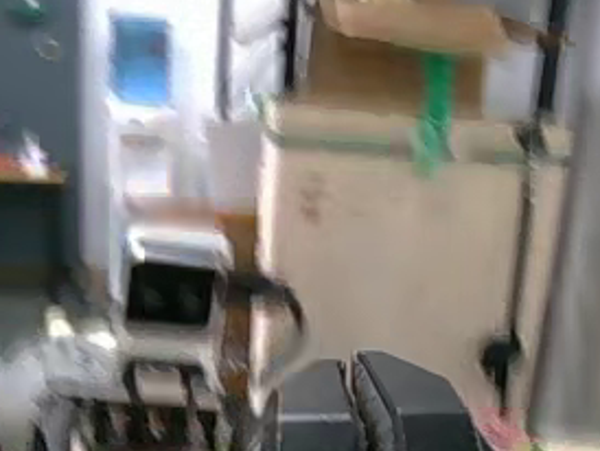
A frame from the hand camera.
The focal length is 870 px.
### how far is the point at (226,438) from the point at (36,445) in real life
0.088m

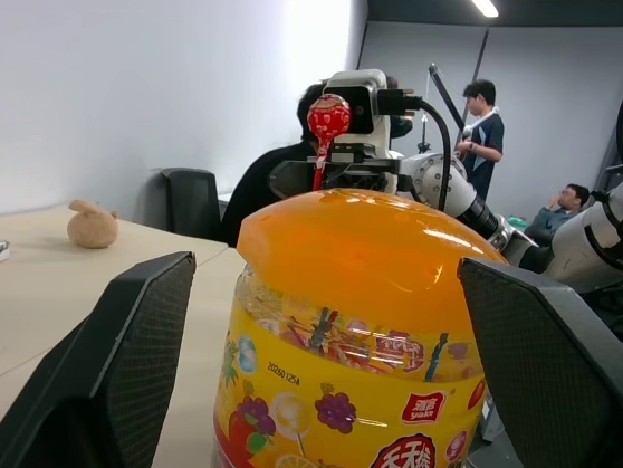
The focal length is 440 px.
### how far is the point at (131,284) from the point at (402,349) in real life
0.121m

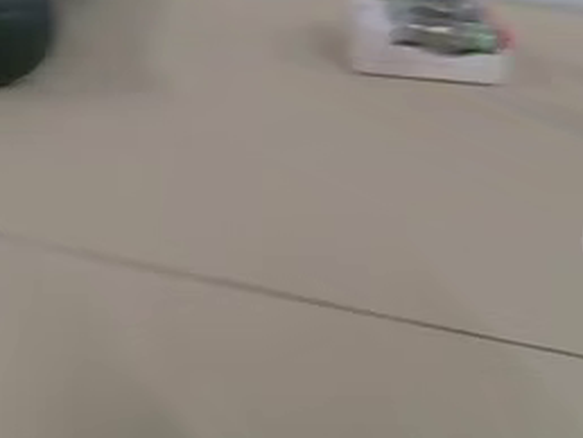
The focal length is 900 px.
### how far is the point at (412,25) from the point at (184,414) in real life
0.276m

